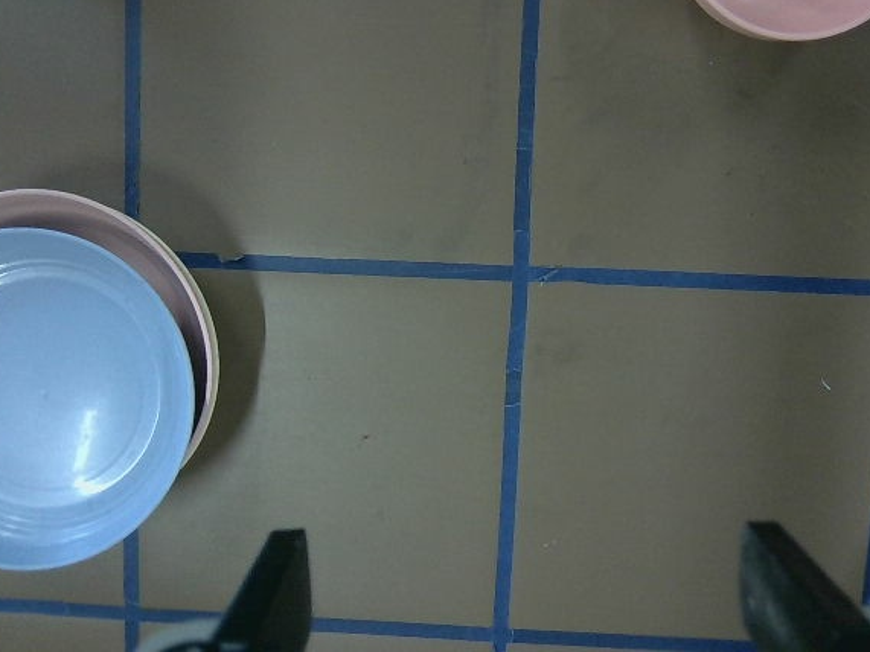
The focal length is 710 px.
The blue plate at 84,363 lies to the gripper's left.
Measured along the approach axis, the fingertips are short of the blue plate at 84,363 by 29.2 cm.
